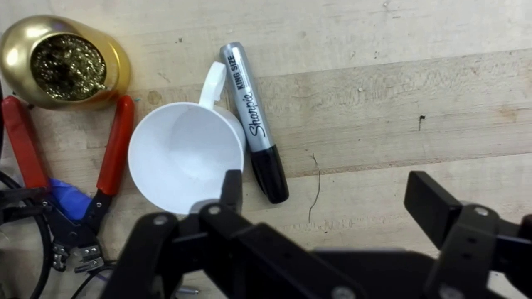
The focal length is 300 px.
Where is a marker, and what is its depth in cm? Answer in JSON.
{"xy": [254, 120], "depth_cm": 24.9}
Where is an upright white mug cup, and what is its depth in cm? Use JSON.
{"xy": [182, 150], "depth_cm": 26.4}
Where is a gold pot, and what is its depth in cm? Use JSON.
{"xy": [116, 62], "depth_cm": 23.8}
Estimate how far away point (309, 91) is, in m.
0.266
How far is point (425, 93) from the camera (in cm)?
26.7
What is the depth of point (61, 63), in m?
0.207
